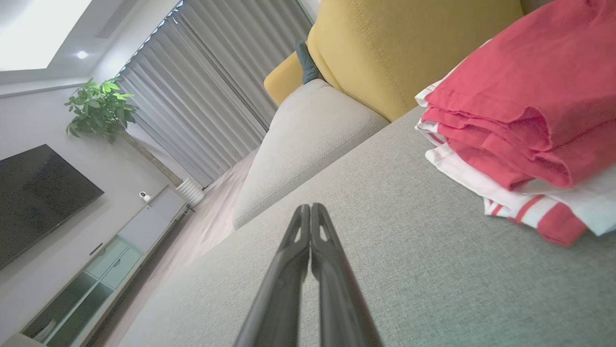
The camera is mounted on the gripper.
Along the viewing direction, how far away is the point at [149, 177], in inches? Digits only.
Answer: 129.2
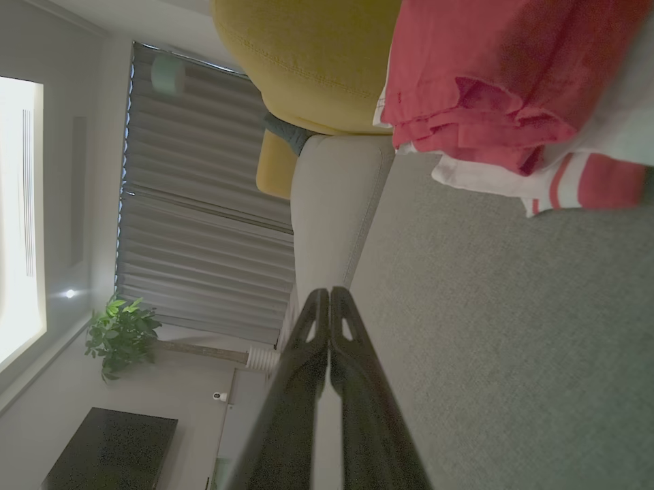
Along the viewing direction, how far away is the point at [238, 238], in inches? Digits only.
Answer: 157.0
